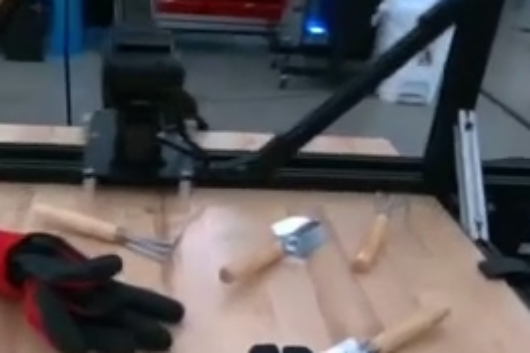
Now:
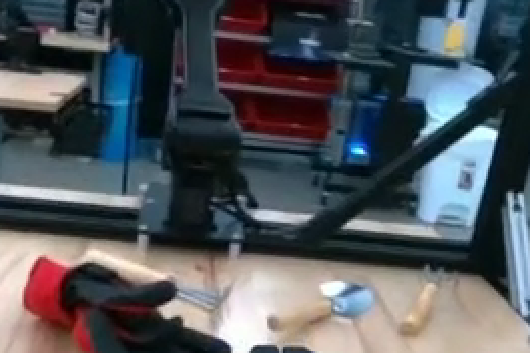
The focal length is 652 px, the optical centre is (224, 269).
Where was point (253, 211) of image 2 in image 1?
[204, 136]
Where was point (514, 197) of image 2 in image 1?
[466, 116]
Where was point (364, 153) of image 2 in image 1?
[322, 31]
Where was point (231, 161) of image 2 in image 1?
[176, 93]
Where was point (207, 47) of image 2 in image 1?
out of view
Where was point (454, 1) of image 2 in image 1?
out of view
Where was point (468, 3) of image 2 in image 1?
out of view
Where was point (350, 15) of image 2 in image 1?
out of view
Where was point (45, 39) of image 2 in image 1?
out of view
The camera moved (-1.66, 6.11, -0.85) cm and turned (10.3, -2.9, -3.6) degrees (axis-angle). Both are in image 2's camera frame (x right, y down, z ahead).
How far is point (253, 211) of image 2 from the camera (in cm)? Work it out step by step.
Same point in image 1: (204, 136)
Lens distortion: small
With the camera's turn undone = (204, 136) rotated by (-10.3, 2.9, 3.6) degrees = (242, 255)
Shift in y = 255 − 211 = 44 px
Pixels from centre = 255 − 269 = -14 px
Depth = (focal length × move down − pixels from centre × move ahead) / shift = (652 × 6.11 − (-14) × (-0.85)) / 44 = (3983.72 − 11.9) / 44 = 3971.82 / 44 = 90.3 cm
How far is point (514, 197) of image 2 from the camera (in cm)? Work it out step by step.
Same point in image 1: (466, 116)
Lens distortion: small
With the camera's turn undone = (466, 116) rotated by (-10.3, 2.9, 3.6) degrees = (504, 250)
Shift in y = 250 − 197 = 53 px
Pixels from centre = 250 − 269 = -19 px
Depth = (focal length × move down − pixels from centre × move ahead) / shift = (652 × 6.11 − (-19) × (-0.85)) / 53 = (3983.72 − 16.15) / 53 = 3967.57 / 53 = 74.9 cm
